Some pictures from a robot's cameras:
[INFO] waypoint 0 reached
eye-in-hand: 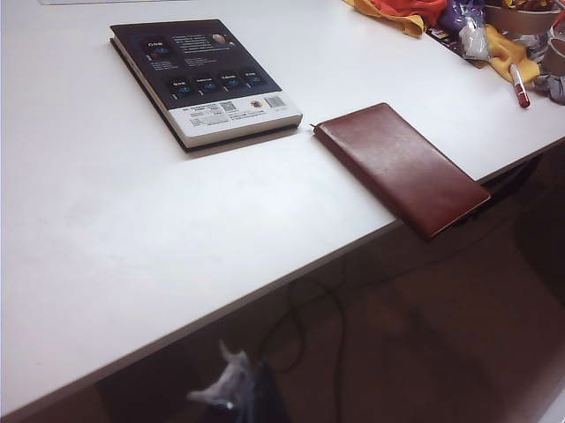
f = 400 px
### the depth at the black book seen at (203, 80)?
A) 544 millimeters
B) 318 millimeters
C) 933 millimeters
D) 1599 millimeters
A) 544 millimeters

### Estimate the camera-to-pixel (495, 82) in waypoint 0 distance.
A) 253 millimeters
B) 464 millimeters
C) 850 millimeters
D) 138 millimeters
C) 850 millimeters

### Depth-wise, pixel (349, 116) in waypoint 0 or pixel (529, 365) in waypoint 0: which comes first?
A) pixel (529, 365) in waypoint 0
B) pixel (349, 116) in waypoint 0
B) pixel (349, 116) in waypoint 0

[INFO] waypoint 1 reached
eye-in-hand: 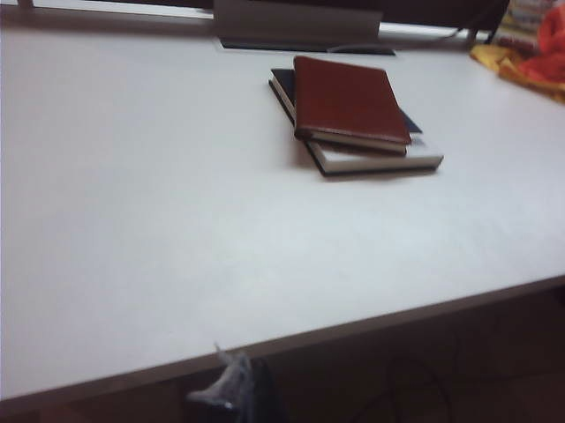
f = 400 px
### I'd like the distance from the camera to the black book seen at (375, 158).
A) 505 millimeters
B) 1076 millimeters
A) 505 millimeters

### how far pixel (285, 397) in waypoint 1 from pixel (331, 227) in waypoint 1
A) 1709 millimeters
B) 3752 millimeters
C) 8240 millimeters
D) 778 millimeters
D) 778 millimeters

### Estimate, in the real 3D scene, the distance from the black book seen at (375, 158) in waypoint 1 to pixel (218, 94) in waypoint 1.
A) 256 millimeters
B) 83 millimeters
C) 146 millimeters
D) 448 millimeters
A) 256 millimeters

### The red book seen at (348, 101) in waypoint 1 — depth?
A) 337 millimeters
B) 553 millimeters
B) 553 millimeters

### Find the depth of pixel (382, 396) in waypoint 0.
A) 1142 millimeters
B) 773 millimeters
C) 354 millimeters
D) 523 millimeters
A) 1142 millimeters

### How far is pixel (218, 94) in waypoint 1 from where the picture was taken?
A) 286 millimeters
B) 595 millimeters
B) 595 millimeters

